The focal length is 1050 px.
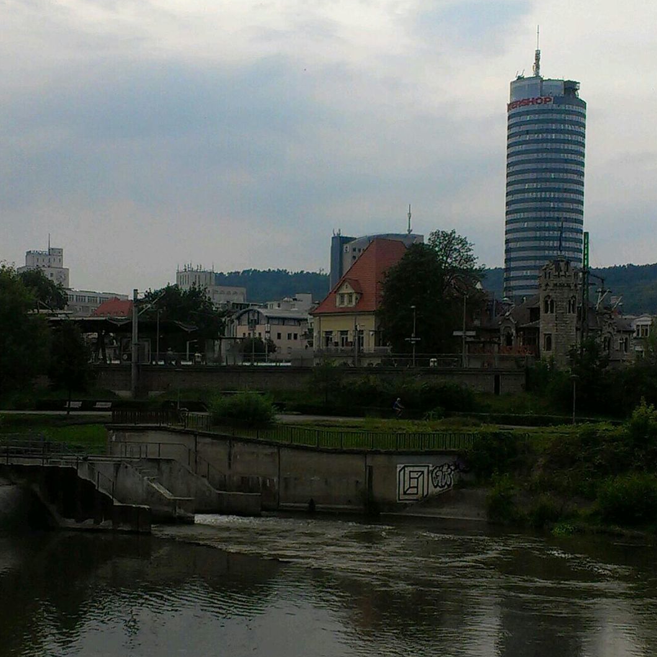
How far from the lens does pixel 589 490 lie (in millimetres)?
47371

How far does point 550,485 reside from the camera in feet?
158

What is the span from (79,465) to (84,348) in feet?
117

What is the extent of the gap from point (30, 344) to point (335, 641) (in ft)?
143

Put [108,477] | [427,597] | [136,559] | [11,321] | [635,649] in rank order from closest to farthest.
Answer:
[635,649], [427,597], [136,559], [108,477], [11,321]

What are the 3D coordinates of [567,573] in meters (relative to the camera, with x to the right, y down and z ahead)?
(8.24, 8.46, 36.30)

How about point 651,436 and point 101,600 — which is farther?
point 651,436

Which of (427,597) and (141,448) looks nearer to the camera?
(427,597)

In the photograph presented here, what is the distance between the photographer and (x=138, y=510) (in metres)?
43.0

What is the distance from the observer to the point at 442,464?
50236mm

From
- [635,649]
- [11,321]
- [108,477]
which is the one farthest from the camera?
[11,321]

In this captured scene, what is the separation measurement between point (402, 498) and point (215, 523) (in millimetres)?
9438

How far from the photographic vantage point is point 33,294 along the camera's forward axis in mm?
69094

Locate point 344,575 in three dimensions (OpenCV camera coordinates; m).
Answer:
(0.52, 8.26, 35.16)

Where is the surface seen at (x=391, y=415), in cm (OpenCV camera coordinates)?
(431, 598, 7242)

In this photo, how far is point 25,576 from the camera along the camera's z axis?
3426 centimetres

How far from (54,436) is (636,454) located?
107 feet

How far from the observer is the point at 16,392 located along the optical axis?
74437 mm

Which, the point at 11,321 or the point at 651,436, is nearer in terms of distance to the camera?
the point at 651,436

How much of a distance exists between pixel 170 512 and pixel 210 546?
19.1 feet

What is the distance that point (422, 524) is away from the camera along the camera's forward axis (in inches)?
1853

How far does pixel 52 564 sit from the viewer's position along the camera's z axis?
1437 inches

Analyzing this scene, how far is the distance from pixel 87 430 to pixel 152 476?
17370 millimetres
